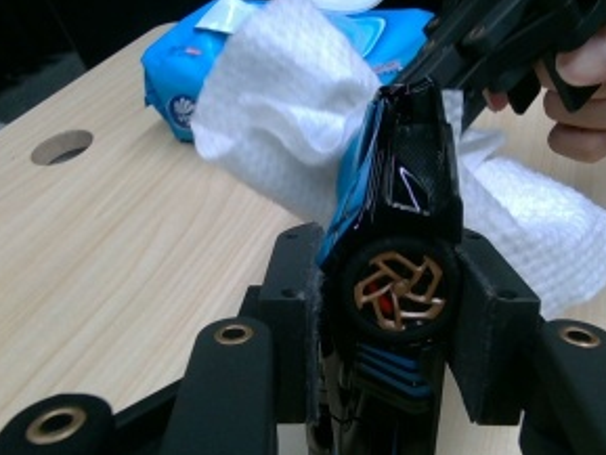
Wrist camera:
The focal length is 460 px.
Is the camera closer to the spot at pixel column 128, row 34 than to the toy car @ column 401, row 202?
No.
